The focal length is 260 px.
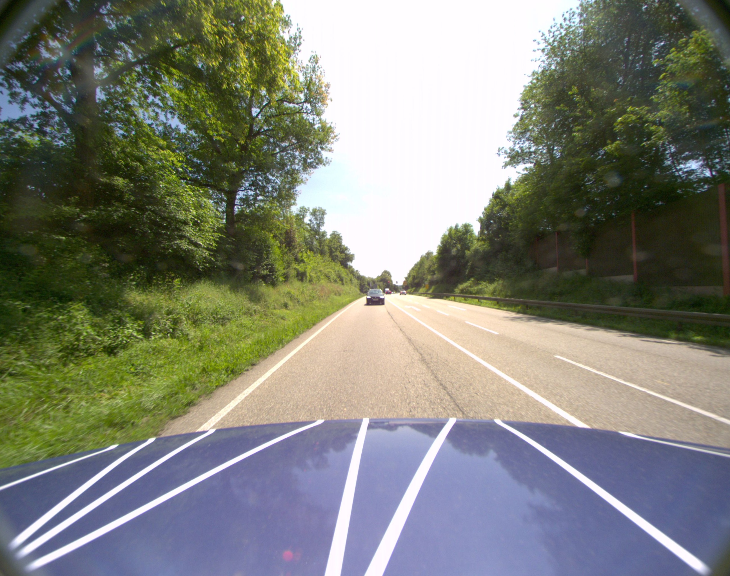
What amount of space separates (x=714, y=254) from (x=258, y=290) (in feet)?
63.7

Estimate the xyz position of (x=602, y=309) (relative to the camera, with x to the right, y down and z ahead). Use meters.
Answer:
(9.44, 0.73, 10.25)

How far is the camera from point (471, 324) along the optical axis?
1088 cm

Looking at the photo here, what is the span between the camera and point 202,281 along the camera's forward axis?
10.8 m

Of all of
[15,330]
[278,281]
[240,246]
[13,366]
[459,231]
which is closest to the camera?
[13,366]

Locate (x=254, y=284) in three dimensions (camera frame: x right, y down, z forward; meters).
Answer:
(-7.13, -0.40, 16.31)

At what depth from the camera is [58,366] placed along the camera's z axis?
404 cm

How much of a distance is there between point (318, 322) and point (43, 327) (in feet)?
28.5

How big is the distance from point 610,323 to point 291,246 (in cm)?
2606

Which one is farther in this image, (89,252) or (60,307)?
(89,252)

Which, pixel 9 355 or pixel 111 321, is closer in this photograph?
pixel 9 355

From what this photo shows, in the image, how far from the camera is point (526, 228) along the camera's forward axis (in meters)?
22.0

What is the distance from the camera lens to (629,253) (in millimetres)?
12748

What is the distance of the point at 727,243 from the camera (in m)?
8.44

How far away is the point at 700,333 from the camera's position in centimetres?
767

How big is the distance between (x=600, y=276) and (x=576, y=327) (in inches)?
314

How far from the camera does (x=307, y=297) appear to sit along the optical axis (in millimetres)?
20181

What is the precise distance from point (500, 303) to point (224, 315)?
18829mm

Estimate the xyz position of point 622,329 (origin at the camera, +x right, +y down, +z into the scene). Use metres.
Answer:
(8.85, 1.33, 8.85)

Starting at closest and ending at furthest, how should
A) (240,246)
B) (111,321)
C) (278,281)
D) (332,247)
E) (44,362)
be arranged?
(44,362) → (111,321) → (240,246) → (278,281) → (332,247)

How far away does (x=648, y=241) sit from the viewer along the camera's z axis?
38.0ft

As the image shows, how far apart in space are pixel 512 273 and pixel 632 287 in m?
14.3

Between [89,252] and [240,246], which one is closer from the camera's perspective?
[89,252]
